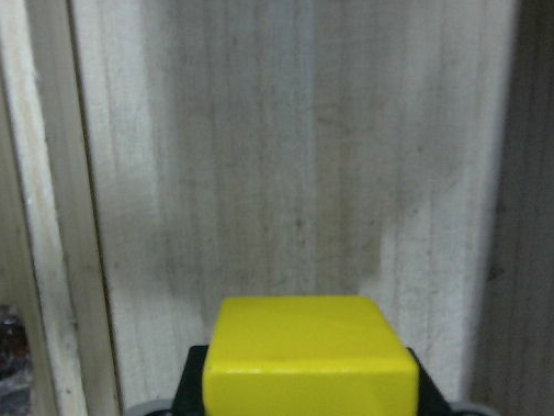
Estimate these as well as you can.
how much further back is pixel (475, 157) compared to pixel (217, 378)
6.5 cm
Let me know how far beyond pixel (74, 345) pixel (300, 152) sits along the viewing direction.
3.1 cm
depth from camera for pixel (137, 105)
16.4 cm
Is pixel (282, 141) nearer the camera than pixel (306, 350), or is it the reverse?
pixel (306, 350)
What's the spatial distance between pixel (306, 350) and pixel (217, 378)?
2.2 cm
